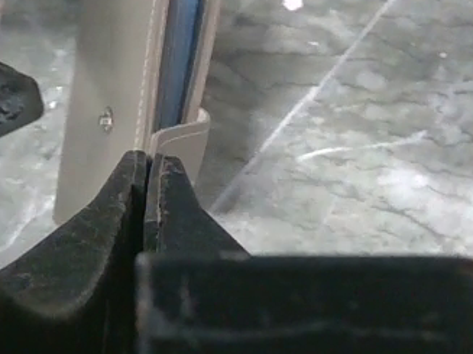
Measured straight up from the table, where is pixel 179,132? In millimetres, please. 44 mm
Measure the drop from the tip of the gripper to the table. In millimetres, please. 97 mm
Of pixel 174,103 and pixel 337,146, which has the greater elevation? Pixel 174,103
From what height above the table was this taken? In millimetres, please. 233 mm
